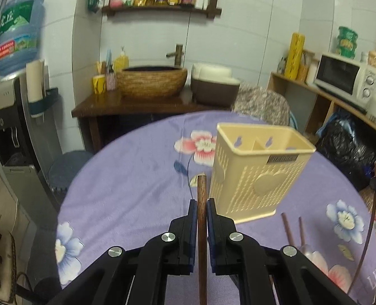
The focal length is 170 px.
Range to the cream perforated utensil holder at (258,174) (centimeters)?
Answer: 20.6 centimeters
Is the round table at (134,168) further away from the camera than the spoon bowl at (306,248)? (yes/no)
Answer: Yes
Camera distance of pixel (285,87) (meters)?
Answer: 1.220 meters
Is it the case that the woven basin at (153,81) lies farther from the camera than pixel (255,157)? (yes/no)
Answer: Yes
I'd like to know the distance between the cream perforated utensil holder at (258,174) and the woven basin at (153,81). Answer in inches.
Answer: 26.3 inches
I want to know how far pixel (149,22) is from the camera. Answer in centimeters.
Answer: 87.3 centimeters
